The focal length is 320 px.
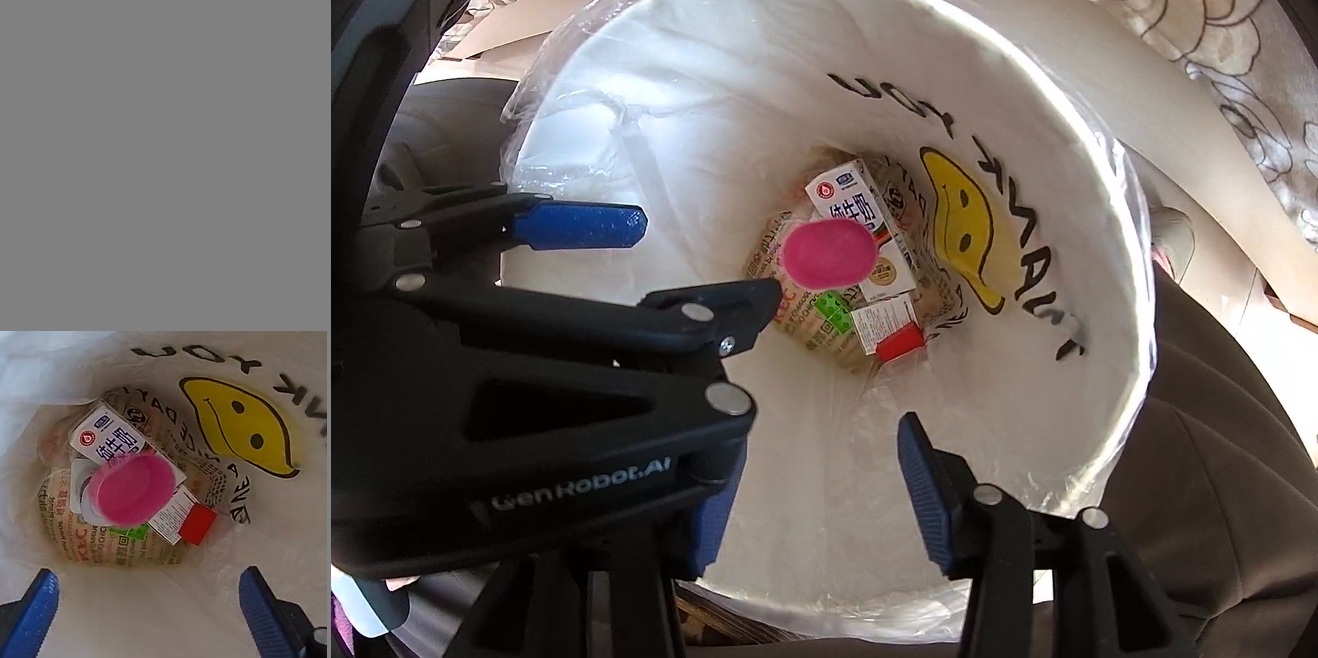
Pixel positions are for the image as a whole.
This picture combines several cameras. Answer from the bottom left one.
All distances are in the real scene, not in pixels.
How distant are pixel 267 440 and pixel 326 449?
0.049 metres

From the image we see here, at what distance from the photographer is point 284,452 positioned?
20.6 cm

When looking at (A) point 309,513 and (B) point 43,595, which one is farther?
(A) point 309,513

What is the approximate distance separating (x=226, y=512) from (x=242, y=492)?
0.031 metres

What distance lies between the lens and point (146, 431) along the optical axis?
1.048ft

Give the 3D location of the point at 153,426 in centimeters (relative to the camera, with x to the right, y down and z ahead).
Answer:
(-1.0, -6.7, 31.4)

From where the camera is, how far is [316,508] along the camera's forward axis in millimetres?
204

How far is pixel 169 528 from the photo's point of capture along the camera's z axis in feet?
1.104

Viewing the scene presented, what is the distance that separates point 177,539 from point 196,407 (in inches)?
6.03

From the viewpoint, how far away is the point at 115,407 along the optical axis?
0.973 ft

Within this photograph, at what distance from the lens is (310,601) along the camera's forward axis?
19.9 cm

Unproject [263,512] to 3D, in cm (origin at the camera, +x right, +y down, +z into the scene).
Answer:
(8.4, 1.4, 25.7)

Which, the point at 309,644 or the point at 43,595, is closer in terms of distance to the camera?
the point at 309,644

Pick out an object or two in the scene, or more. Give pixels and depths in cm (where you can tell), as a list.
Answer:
- small red-capped packet (189,519): 33.1 cm
- printed paper wrapper (90,533): 35.8 cm
- pink round lid (133,488)
- white drink carton (106,441): 27.4 cm

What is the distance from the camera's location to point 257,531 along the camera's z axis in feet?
0.867

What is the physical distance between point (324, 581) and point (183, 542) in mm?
176

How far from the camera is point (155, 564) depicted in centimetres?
34.6

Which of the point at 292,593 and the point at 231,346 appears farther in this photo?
the point at 292,593
